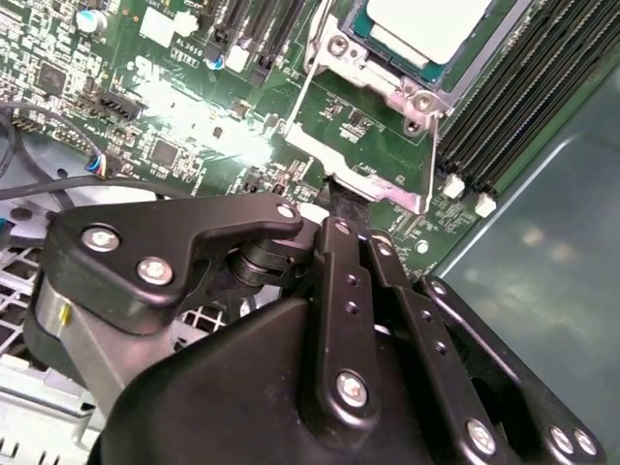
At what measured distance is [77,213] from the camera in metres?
0.074

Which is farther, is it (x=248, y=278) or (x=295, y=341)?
(x=248, y=278)

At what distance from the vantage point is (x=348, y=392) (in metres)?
0.061

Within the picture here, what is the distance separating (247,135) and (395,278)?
113 millimetres

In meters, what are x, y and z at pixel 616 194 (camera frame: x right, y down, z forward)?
(0.120, -0.014, 0.147)

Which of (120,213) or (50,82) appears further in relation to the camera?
(50,82)

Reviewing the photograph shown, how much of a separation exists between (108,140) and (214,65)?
69 mm

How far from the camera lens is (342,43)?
0.538 ft

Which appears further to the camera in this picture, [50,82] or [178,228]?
[50,82]

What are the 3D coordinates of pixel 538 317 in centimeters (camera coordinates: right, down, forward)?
(9.2, 3.5, 15.3)

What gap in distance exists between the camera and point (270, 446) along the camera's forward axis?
0.055 metres

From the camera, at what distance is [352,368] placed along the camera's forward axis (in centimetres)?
6.6

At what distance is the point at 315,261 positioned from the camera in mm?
105

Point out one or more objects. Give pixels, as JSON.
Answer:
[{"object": "cpu cover", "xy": [372, 179]}]

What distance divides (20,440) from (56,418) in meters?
0.026

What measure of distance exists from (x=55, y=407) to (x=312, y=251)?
0.470ft

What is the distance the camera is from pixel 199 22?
0.157 meters

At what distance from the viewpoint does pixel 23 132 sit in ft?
0.654
